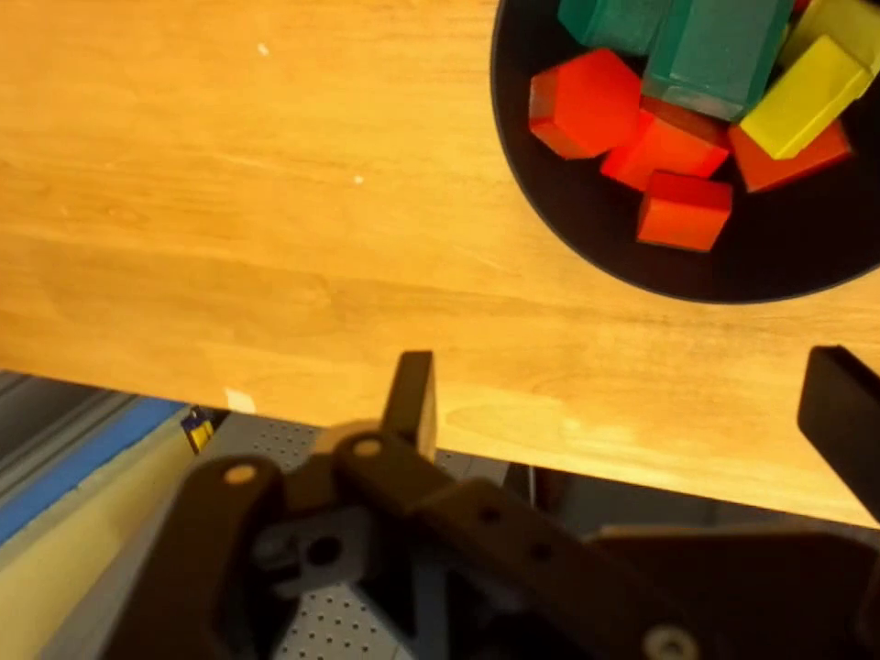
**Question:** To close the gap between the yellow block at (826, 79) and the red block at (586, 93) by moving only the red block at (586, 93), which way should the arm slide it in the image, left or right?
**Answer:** right

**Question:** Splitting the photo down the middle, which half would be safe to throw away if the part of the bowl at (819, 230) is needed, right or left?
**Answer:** left

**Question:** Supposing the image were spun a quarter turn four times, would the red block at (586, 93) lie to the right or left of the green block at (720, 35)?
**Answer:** left

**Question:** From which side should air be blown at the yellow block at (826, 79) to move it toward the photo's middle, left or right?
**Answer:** right

